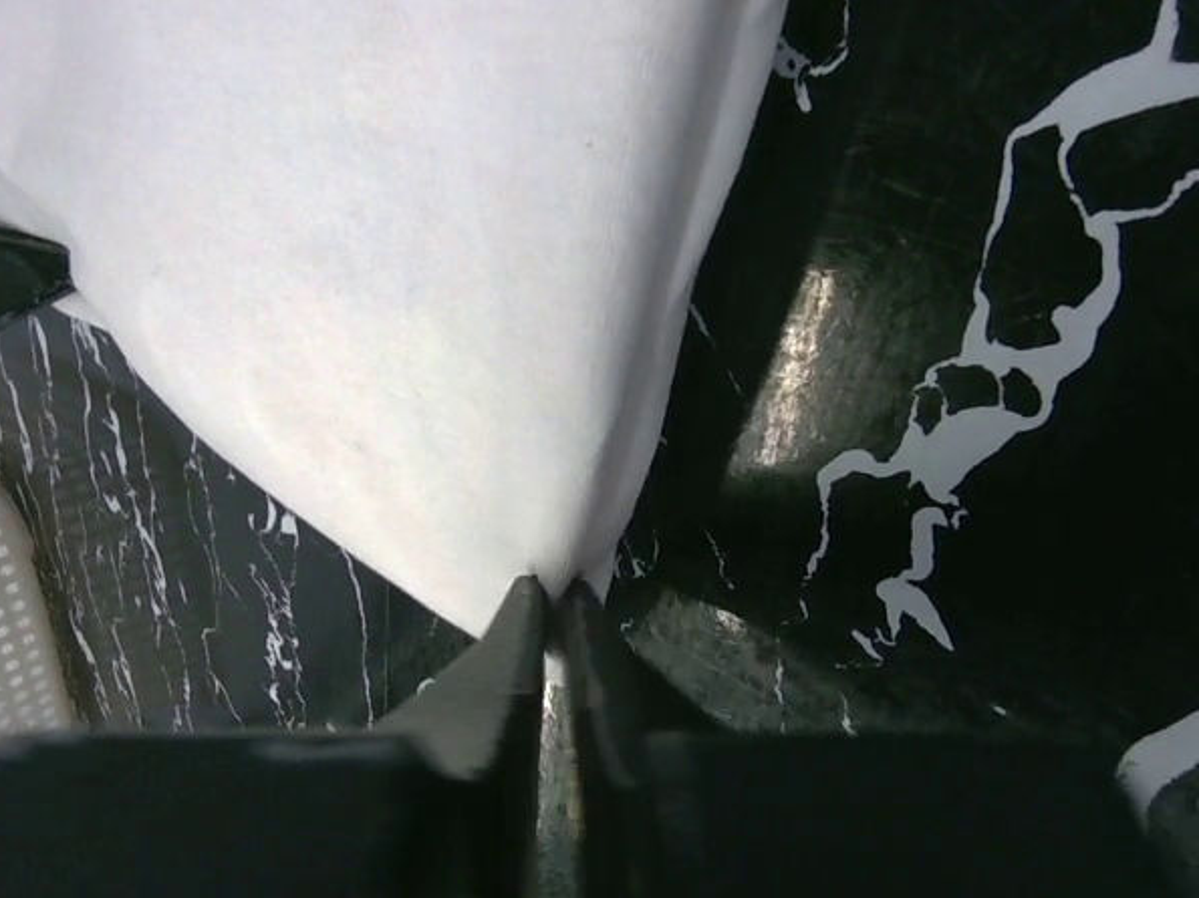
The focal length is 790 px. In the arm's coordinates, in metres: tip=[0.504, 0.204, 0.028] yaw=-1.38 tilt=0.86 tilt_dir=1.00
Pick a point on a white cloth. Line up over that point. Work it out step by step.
White cloth: pixel (389, 238)
Spot straight below the gripper: (606, 565)
Gap right in the picture ≈ -0.041 m
Gap up in the picture ≈ 0.063 m
Picture right, in the arm's axes = (cos(yaw), sin(yaw)) = (cos(-1.38), sin(-1.38)) = (0.190, -0.982)
Picture up, in the arm's axes = (-sin(yaw), cos(yaw)) = (0.982, 0.190)
Move = gap right × picture right + gap up × picture up = -0.041 × (0.190, -0.982) + 0.063 × (0.982, 0.190) = (0.054, 0.052) m
New position = tip + move = (0.504, 0.204) + (0.054, 0.052) = (0.558, 0.256) m
Distance to move = √(0.054² + 0.052²) = 0.075 m
Lined up before moving (within 0.02 m)? 0.075 ≥ 0.02, so no
